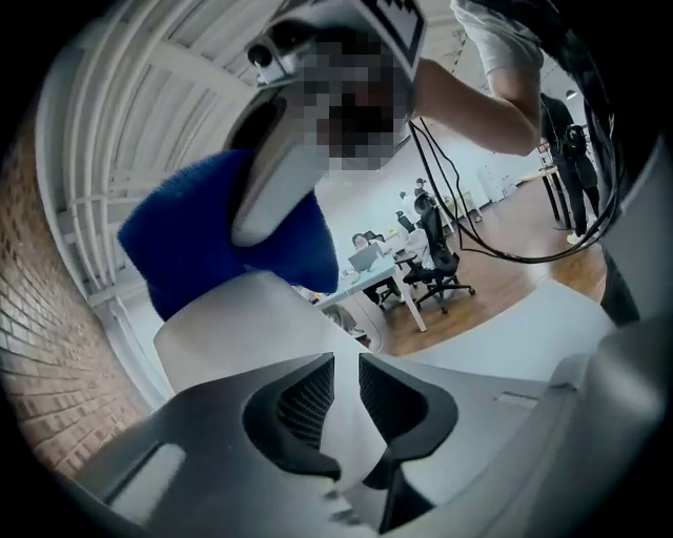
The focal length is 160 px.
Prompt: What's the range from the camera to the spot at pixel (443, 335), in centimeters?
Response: 118.9 cm

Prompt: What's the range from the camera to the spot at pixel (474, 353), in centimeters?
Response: 26.1 cm

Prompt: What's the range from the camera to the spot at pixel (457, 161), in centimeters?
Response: 316.2 cm

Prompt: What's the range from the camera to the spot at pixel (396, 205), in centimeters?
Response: 390.4 cm

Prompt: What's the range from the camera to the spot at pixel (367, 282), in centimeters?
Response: 137.3 cm

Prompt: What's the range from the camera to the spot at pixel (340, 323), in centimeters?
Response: 201.8 cm

